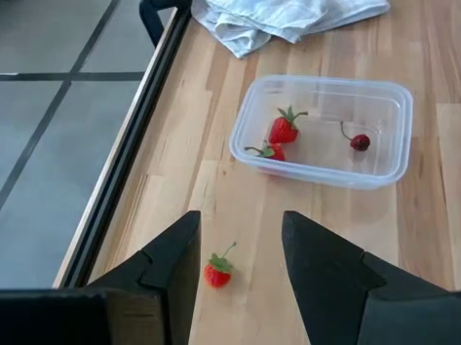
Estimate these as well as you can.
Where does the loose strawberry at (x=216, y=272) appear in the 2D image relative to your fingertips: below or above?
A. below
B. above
A
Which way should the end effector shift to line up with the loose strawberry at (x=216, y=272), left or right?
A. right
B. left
B
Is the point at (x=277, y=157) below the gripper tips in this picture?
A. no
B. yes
A
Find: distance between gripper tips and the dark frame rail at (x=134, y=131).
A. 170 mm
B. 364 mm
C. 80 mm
B
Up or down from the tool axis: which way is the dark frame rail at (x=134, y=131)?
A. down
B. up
A
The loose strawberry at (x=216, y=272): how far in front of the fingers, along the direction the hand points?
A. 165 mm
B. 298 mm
A
